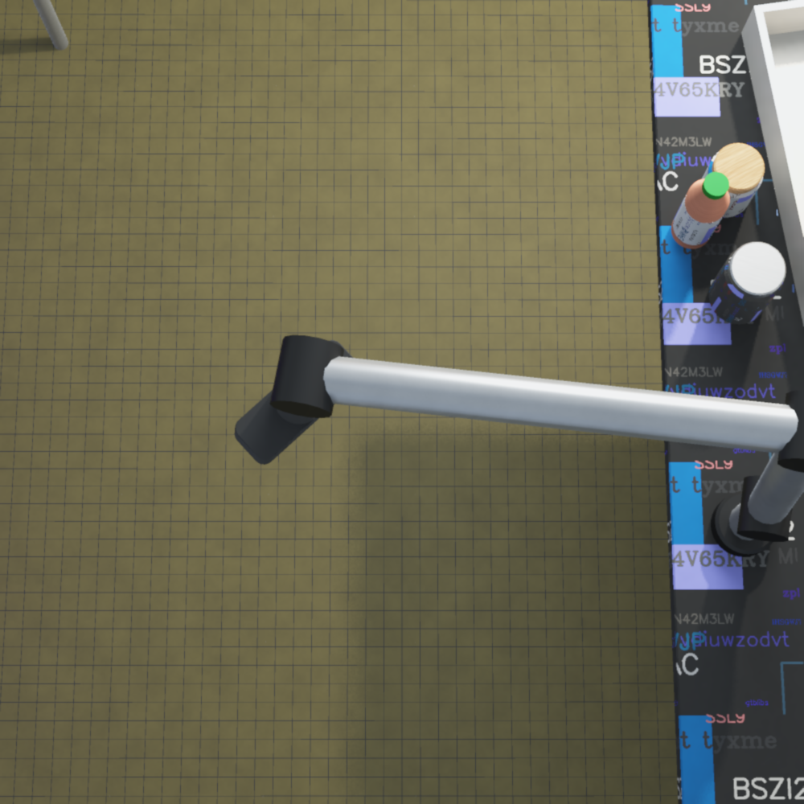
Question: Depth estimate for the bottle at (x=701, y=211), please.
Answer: approximately 190 cm

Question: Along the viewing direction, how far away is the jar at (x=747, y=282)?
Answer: approximately 188 cm

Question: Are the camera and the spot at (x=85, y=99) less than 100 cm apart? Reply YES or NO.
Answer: NO

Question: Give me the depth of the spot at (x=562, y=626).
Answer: approximately 277 cm

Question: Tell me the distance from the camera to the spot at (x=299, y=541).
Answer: approximately 280 cm

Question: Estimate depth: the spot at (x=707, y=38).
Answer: approximately 208 cm

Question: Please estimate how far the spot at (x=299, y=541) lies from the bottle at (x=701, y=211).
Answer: approximately 115 cm

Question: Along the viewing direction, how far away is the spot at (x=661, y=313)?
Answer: approximately 201 cm

